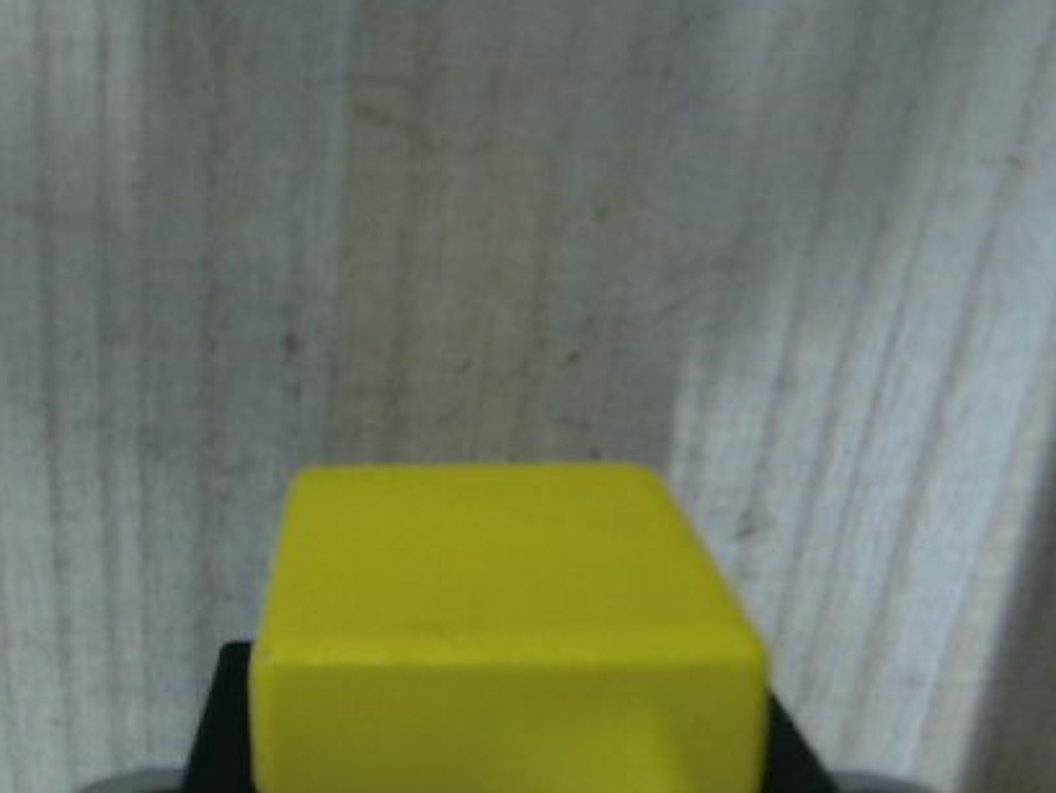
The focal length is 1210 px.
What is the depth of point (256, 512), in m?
0.198
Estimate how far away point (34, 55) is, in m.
0.171
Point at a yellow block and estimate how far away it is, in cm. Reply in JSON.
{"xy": [509, 667], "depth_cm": 11.6}
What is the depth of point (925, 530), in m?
0.198
